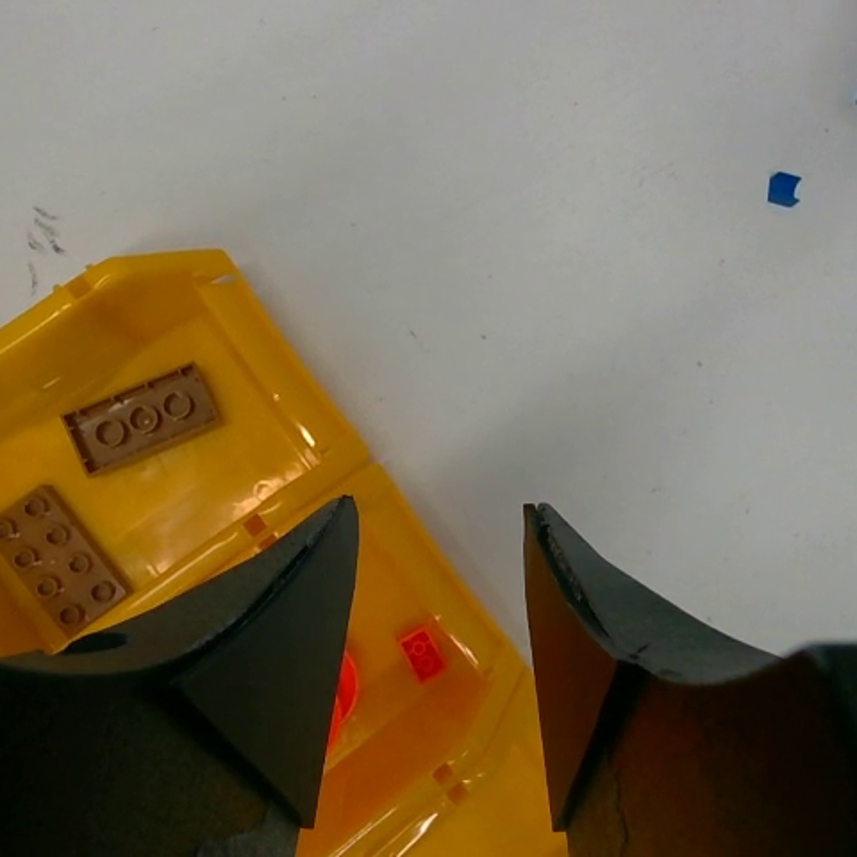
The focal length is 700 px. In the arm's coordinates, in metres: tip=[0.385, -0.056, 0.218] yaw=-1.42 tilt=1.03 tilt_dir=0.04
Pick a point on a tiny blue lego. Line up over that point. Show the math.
Tiny blue lego: at (782, 183)
Spot straight below the gripper: (387, 522)
Offset right in the picture ≈ 0.232 m
Offset up in the picture ≈ 0.205 m
Picture right, in the arm's axes = (cos(yaw), sin(yaw)) = (cos(-1.42), sin(-1.42)) = (0.150, -0.989)
Picture up, in the arm's axes = (-sin(yaw), cos(yaw)) = (0.989, 0.150)
Move = offset right × picture right + offset up × picture up = 0.232 × (0.150, -0.989) + 0.205 × (0.989, 0.150) = (0.238, -0.199) m
Target = tip + move = (0.385, -0.056) + (0.238, -0.199) = (0.623, -0.255) m
Distance to move = √(0.238² + (-0.199)²) = 0.310 m
Lined up already (within 0.02 m)? 0.310 ≥ 0.02, so no
